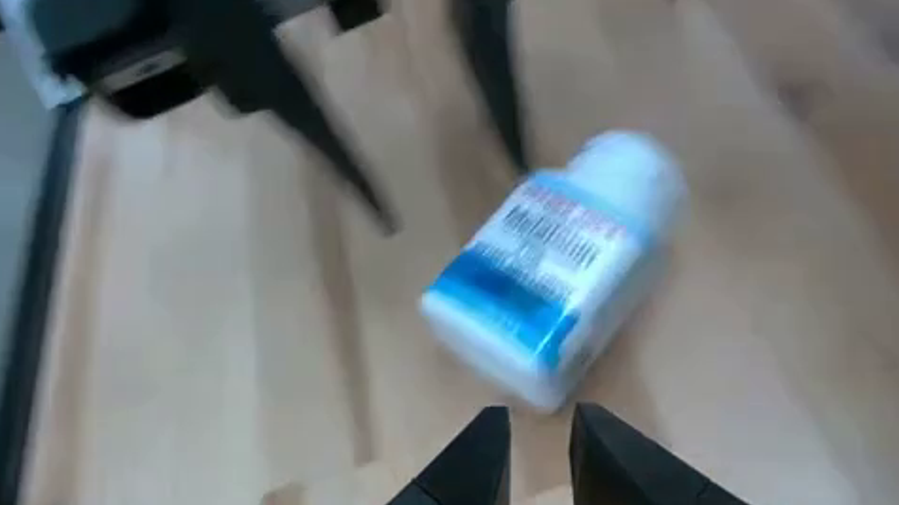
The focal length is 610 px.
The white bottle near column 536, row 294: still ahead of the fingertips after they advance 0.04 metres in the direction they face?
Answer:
yes
